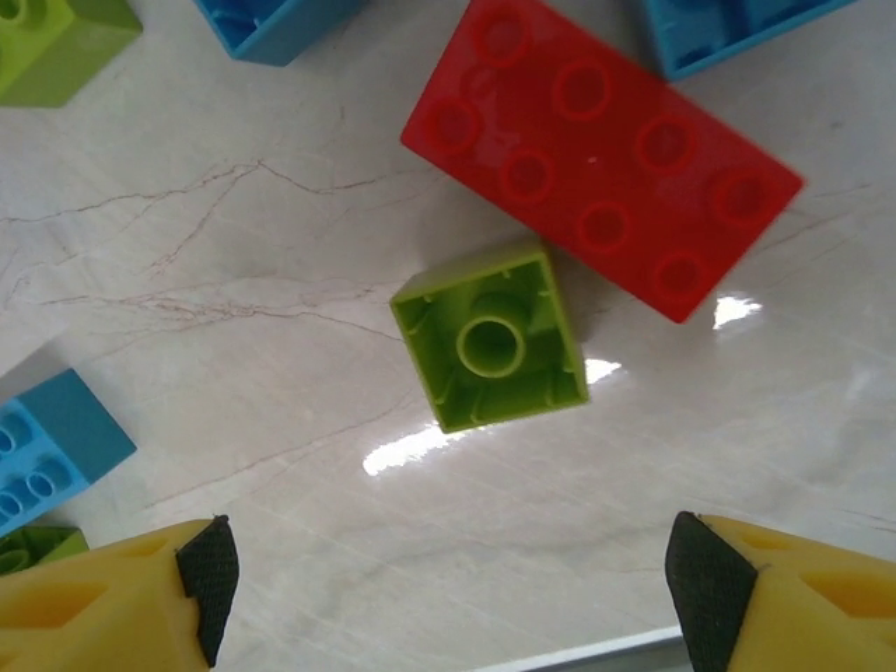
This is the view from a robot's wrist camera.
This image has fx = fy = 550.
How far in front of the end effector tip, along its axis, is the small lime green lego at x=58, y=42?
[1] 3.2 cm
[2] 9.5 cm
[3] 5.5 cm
[3]
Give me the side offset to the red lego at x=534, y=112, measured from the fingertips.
Right 1.4 cm.
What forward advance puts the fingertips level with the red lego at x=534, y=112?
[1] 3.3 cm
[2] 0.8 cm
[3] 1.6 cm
[1]
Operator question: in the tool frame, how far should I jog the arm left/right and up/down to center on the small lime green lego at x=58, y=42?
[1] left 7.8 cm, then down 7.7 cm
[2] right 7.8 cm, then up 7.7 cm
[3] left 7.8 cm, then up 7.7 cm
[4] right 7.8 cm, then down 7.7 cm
[3]
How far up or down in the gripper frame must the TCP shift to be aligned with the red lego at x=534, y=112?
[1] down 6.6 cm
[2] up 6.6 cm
[2]
